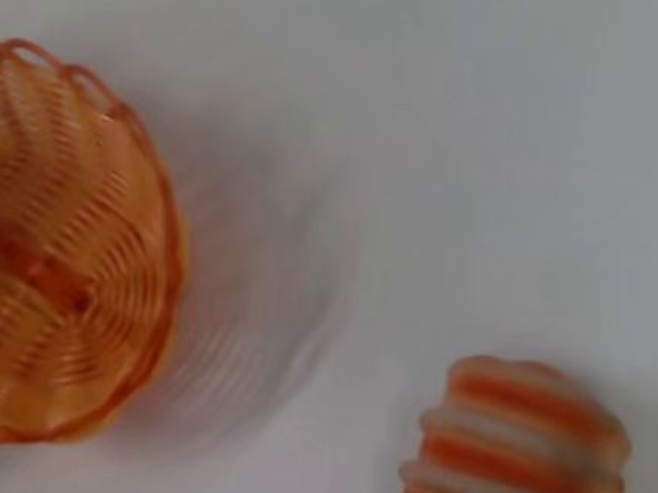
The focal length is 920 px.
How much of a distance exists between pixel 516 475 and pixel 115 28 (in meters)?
0.265

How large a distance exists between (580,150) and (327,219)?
0.093m

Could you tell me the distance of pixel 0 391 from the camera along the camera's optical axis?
0.338 metres

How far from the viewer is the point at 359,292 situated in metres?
0.329

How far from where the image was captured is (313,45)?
37.6cm

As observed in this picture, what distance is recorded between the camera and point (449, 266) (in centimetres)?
32.2

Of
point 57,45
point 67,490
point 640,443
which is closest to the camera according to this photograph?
point 640,443

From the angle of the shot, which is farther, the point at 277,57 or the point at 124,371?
the point at 277,57

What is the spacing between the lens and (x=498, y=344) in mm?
307

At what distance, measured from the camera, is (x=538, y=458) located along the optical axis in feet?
0.846

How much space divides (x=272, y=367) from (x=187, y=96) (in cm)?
12.6

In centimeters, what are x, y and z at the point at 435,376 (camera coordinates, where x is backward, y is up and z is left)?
(-30.9, -4.3, -3.6)

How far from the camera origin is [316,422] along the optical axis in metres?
0.315

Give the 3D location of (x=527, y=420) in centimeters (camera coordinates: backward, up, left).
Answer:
(-26.4, -4.9, -5.6)

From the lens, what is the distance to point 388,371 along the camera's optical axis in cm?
31.5

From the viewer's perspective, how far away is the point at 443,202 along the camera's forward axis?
332 mm

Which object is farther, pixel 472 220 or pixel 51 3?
pixel 51 3

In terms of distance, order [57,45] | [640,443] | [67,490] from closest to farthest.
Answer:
[640,443]
[67,490]
[57,45]

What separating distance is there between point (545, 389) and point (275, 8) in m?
0.204

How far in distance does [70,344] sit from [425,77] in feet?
0.548

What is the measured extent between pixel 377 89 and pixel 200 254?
0.307 ft

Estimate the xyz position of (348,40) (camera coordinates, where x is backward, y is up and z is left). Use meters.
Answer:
(-0.372, 0.083, -0.008)

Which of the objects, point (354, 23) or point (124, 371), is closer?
point (124, 371)
